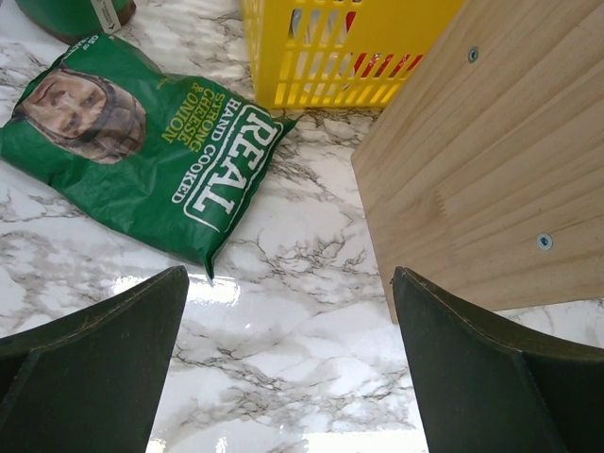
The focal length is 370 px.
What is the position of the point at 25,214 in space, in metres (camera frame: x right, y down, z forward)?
(-0.259, -0.015, 0.338)

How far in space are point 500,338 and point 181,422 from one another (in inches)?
12.59

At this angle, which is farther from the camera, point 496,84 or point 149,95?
point 149,95

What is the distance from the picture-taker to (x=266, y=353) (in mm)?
354

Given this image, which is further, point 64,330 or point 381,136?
point 381,136

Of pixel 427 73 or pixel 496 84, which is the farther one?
pixel 427 73

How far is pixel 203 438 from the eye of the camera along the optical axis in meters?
0.32

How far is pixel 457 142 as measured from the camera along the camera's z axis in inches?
10.45

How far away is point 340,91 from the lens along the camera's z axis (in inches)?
16.05

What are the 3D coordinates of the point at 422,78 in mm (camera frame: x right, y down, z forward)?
(94, -122, 294)

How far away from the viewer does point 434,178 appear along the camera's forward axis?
29.6 centimetres

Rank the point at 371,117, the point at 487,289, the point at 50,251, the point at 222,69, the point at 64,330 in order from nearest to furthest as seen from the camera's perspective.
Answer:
1. the point at 64,330
2. the point at 487,289
3. the point at 50,251
4. the point at 222,69
5. the point at 371,117

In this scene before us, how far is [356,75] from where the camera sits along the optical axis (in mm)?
383

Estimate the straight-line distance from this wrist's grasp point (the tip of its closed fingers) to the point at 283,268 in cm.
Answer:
23.4

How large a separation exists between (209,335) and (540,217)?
283 mm

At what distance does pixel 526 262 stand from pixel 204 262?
25.1 cm

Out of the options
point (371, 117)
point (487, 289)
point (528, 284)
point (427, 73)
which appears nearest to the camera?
point (528, 284)

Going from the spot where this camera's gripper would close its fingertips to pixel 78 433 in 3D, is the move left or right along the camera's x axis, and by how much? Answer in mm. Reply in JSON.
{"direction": "left", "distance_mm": 44}

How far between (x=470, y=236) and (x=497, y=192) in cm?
4.2

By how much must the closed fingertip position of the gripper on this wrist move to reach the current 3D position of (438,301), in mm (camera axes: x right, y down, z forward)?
(44, 1, -45)

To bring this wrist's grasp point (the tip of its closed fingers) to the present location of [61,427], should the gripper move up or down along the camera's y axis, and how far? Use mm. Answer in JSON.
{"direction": "down", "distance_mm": 22}

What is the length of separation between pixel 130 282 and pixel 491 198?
31.0 cm

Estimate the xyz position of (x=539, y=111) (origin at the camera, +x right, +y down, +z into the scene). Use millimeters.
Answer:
(129, -65, 201)

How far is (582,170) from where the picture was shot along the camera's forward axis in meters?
0.18

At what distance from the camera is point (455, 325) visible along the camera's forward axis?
0.292 ft

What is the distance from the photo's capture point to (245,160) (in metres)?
0.36

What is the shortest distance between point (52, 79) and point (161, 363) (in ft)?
1.02
